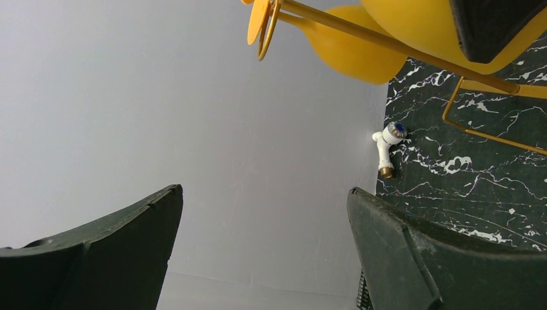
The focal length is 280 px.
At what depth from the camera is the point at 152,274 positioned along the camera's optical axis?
11.1 centimetres

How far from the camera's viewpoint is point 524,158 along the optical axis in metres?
0.326

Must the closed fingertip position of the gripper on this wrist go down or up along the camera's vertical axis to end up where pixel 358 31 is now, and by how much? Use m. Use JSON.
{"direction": "up", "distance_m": 0.136}

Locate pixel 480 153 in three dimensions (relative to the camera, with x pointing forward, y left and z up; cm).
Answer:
(37.8, -29.1, 0.6)

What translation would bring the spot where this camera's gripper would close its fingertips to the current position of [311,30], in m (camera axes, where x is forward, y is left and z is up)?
(0.150, -0.048, 0.155)

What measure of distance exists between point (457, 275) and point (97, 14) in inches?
23.32

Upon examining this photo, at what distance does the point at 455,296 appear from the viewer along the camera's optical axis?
6.5 centimetres

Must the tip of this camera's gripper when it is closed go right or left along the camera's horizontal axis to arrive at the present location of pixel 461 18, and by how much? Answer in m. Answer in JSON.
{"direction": "right", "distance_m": 0.098}

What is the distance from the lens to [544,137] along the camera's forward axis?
0.312m

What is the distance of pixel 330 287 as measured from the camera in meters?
0.534

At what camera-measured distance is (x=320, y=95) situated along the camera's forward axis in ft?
1.869

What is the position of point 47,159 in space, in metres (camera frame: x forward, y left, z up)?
(0.434, 0.348, -0.002)

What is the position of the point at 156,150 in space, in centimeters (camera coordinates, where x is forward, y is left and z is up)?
(47.7, 19.2, 1.3)

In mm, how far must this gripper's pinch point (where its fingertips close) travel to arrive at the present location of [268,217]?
379

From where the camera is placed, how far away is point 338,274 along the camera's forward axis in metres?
0.541

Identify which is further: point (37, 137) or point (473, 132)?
point (37, 137)

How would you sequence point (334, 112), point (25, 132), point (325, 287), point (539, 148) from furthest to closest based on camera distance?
point (334, 112)
point (325, 287)
point (25, 132)
point (539, 148)

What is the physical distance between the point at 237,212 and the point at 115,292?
1.387 ft

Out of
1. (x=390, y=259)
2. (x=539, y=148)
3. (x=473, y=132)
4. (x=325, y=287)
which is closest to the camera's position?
(x=390, y=259)

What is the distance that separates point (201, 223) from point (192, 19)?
1.224 feet

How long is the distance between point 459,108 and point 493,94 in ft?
0.162

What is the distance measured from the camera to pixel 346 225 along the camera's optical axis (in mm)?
556

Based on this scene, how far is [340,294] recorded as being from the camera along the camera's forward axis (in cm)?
53.7

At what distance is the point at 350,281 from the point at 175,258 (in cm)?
33.5

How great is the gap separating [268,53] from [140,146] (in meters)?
0.296

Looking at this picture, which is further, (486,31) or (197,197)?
(197,197)
